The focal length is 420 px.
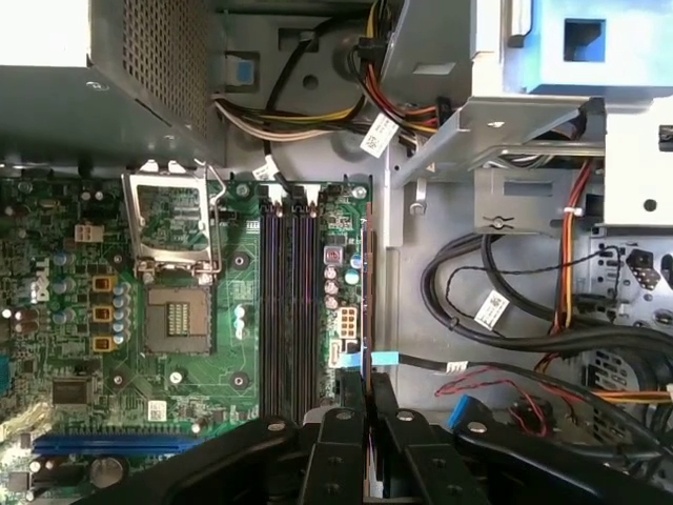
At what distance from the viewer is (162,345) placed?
10.06 inches

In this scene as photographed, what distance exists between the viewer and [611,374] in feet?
0.841

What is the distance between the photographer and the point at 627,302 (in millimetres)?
244

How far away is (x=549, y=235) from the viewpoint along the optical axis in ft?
0.718

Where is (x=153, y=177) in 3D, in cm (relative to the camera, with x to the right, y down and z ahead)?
(-10.2, -4.4, 22.9)

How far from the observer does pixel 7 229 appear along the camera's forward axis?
25.4cm

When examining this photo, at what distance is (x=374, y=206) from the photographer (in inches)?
10.57

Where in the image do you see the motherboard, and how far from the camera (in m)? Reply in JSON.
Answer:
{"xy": [63, 305], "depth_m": 0.256}

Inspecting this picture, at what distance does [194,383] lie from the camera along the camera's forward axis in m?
0.260

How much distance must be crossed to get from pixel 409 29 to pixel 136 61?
10.3cm

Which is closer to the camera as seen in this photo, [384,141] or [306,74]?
[384,141]

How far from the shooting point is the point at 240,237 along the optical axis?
25.8 centimetres

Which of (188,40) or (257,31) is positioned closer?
(188,40)

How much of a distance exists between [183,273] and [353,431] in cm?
18.2

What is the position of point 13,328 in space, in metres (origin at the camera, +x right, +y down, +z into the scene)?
(-0.201, 0.044, 0.255)

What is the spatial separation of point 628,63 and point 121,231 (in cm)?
25.9

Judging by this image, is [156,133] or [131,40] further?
[156,133]

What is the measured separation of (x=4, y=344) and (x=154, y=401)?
0.098 meters
